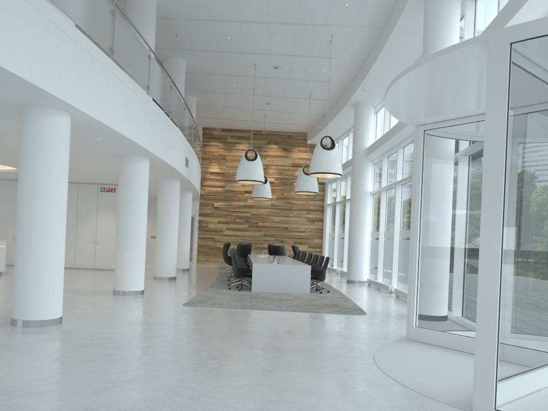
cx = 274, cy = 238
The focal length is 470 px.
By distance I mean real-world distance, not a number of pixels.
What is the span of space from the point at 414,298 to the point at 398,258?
7069 mm

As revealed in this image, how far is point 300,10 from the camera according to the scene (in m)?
11.0

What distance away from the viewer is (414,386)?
4.64 m

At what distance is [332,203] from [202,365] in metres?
17.9

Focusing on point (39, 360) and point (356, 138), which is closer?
point (39, 360)

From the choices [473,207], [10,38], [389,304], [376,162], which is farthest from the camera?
[376,162]

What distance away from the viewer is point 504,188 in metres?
3.85

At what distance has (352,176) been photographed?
1625cm

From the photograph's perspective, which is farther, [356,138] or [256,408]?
[356,138]

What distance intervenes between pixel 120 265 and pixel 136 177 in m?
1.96

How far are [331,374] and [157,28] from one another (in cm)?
1068

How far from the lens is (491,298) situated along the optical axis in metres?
3.88

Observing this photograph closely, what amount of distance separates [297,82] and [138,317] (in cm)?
1094

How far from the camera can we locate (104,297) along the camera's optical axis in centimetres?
992

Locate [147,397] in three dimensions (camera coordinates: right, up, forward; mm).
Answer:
(-1068, -1341, 4003)

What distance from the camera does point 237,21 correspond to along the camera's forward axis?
11.7 m

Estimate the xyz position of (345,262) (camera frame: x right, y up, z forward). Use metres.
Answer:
(3.02, -1.02, 20.08)

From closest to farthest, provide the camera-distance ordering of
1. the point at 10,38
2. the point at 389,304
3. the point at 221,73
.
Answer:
1. the point at 10,38
2. the point at 389,304
3. the point at 221,73

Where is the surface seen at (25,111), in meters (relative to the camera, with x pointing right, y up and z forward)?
(-3.47, 1.77, 6.63)

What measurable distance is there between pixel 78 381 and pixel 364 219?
12.8 metres

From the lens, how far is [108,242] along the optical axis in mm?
16971

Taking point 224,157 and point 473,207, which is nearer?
point 473,207

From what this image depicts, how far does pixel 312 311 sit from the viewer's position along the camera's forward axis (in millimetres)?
9182
